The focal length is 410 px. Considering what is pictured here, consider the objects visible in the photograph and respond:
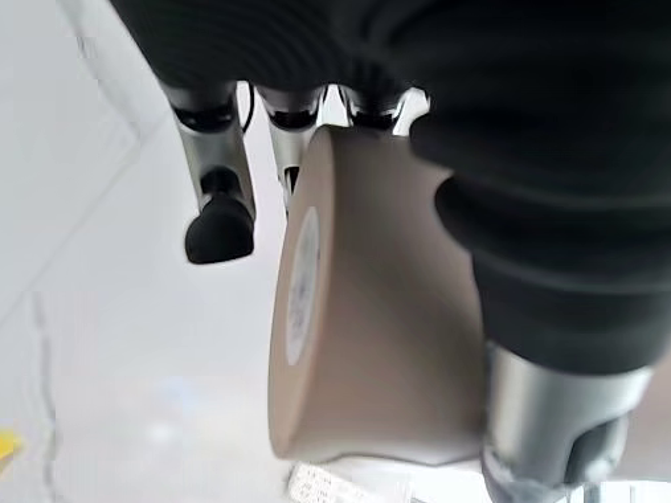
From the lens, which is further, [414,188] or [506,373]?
[414,188]

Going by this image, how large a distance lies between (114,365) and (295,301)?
741 millimetres

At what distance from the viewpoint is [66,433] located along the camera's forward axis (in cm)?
65.3

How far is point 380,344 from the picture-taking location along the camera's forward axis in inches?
3.24

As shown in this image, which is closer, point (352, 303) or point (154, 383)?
point (352, 303)

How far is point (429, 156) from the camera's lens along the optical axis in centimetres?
6.3

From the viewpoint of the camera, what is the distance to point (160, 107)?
94.3cm

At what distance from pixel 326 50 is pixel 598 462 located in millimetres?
91

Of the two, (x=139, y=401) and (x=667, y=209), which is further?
(x=139, y=401)

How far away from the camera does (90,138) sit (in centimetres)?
84.2

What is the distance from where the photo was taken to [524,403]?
0.226 ft

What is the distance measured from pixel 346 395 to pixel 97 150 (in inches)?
35.88

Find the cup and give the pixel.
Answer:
[379, 336]

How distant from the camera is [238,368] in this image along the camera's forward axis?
816 mm

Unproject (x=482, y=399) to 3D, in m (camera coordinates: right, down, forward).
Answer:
(0.031, 0.031, 0.083)

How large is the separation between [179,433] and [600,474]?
2.565 ft

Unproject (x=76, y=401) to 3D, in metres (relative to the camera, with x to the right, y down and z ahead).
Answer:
(-0.424, 0.246, 0.676)

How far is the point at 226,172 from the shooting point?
14.3 cm
